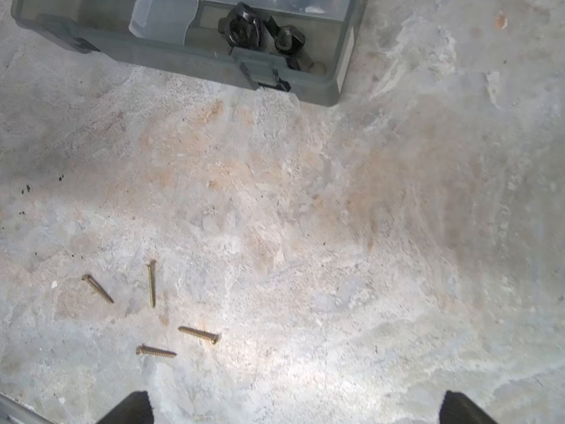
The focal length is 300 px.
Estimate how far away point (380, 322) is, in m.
0.223
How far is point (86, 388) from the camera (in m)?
0.297
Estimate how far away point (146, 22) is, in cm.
22.2
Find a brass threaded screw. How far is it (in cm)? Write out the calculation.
Location: (195, 332)
Edges: (179, 330), (219, 340)
Size in pixels = sqrt((219 - 179)**2 + (340 - 330)**2) = 41 px
Physical size ~ 3.8 cm
Distance = focal length * physical size / size in pixels = 300 * 3.8 / 41 = 27.8 cm
